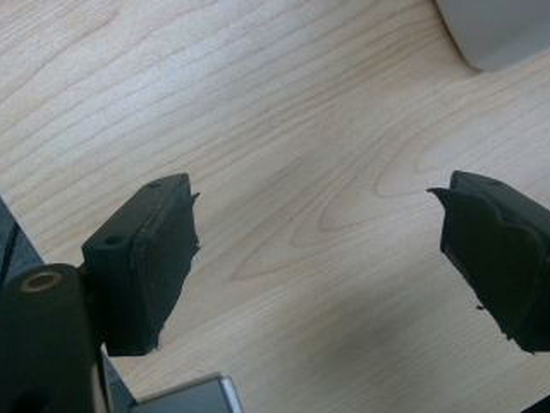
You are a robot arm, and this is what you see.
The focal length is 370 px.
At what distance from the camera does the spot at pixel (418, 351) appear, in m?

Roughly 0.179 metres from the viewpoint.

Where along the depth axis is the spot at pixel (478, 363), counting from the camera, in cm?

I'd say 17.9 centimetres.

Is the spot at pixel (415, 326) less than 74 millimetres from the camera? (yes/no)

No

